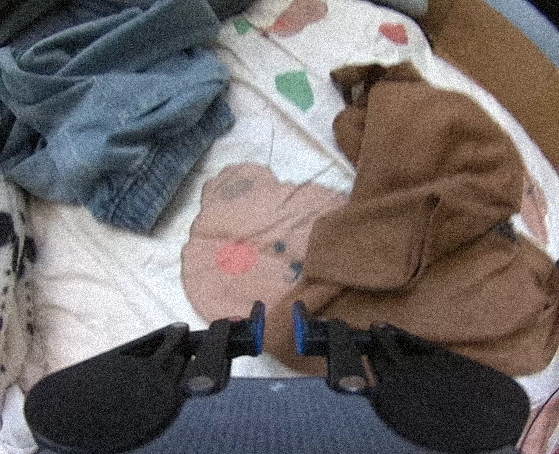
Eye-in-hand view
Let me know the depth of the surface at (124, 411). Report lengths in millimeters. About 41 mm.
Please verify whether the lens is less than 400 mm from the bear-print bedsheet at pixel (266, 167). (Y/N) Y
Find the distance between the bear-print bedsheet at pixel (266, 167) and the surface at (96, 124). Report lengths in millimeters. Roughly 175 mm.
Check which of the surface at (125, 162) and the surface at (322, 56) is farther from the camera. The surface at (322, 56).
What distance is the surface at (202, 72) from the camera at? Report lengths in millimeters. Approximately 230 mm.
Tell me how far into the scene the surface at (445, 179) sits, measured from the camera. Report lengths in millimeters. The depth is 194 mm.
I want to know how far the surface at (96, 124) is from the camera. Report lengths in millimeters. Its depth is about 173 mm.
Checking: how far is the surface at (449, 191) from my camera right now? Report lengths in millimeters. Estimated at 186 mm.
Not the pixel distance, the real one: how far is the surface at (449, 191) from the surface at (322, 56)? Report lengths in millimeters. I get 279 mm.
